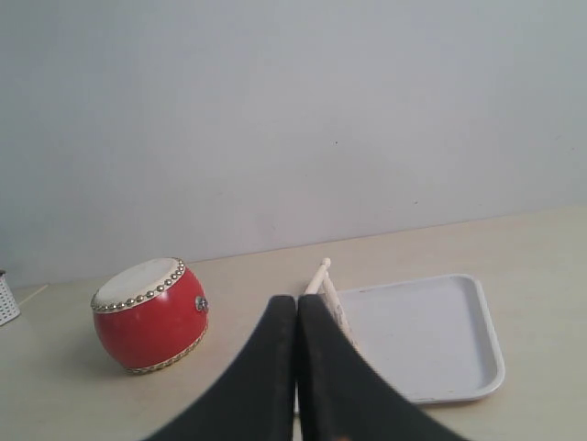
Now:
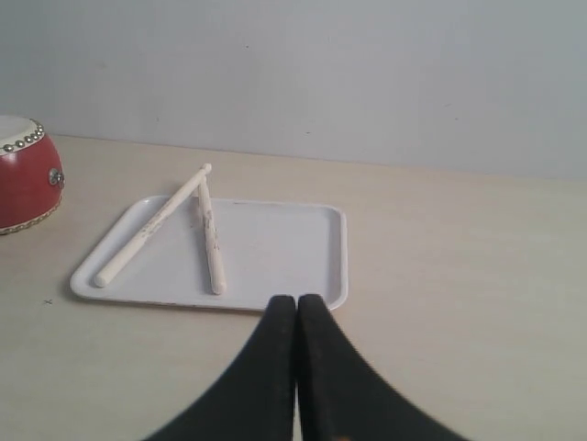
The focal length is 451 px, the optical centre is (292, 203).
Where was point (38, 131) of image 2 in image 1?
[181, 267]
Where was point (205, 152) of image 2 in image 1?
[320, 246]
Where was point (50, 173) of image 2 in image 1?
[196, 301]
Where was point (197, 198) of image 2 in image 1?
[324, 295]
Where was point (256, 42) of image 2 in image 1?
[344, 137]
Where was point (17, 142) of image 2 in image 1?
[166, 281]
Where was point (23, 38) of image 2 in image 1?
[154, 189]
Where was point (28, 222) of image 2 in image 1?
[186, 350]
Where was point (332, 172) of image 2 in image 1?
[451, 237]
